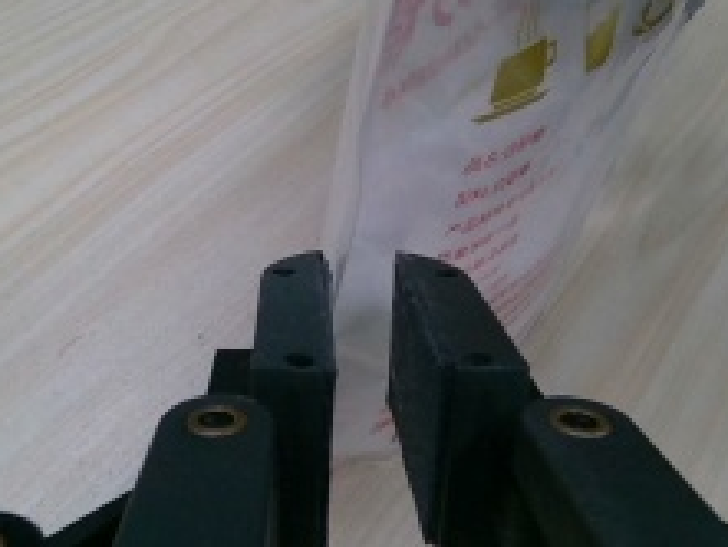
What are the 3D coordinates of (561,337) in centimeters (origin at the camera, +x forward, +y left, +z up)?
(22.4, -6.0, -2.0)

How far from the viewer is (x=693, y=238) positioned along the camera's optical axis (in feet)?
0.866

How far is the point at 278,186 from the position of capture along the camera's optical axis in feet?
0.812

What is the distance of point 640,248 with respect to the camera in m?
0.256

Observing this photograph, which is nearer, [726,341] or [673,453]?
[673,453]

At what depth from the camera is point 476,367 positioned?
0.273ft

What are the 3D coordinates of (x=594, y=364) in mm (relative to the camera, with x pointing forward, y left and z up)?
(220, -69, -28)

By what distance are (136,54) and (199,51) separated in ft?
0.081

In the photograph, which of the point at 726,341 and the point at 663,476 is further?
the point at 726,341

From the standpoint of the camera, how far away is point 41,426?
0.581 ft

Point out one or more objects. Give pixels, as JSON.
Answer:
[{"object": "pouch", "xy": [505, 136]}]

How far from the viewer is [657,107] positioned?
0.314 metres

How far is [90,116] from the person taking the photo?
0.837 ft

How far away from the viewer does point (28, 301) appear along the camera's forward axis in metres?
0.201

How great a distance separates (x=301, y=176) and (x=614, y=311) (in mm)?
113

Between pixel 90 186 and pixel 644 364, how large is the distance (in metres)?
0.185

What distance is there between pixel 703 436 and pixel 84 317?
18.1 centimetres

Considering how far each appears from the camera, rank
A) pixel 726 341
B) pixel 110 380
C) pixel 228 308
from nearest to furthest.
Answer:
1. pixel 110 380
2. pixel 228 308
3. pixel 726 341
